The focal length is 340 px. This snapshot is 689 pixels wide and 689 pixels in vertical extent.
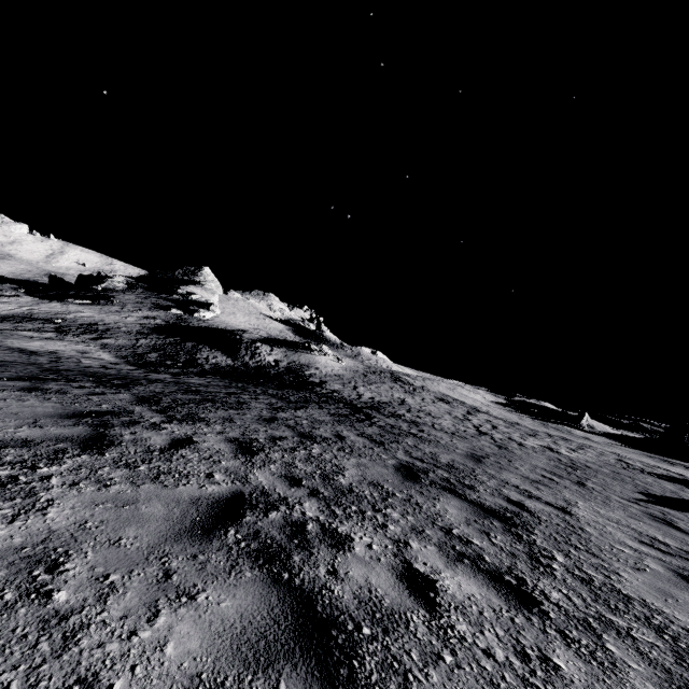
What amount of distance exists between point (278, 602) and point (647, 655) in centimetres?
294

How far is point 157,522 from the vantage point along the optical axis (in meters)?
2.99

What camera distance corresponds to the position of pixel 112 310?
1761 inches

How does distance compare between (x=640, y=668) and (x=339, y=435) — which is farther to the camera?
(x=339, y=435)

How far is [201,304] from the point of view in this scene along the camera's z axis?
62688 mm

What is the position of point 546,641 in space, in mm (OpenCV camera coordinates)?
(1511, 2220, 2578)

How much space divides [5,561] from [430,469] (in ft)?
21.6

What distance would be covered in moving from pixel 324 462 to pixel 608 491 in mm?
8640

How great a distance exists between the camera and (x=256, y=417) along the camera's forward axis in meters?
9.06

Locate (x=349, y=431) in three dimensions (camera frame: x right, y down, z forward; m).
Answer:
(0.14, 2.46, 9.80)

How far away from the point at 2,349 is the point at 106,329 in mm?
19978

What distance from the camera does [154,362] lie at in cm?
2552

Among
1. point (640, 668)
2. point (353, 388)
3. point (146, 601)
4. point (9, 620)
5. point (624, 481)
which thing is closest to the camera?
point (9, 620)

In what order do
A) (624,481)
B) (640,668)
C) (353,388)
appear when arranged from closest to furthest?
(640,668)
(624,481)
(353,388)

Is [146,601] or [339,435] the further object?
[339,435]

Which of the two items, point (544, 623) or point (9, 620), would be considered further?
point (544, 623)

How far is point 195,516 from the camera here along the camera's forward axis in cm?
325

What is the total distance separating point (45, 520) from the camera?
2672 mm

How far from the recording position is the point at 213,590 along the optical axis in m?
2.30

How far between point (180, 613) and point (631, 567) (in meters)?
5.34

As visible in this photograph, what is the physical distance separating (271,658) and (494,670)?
4.55 ft

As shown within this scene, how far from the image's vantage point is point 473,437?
14414 millimetres

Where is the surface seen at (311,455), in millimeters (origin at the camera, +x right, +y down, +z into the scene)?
(-604, 2049, 6336)
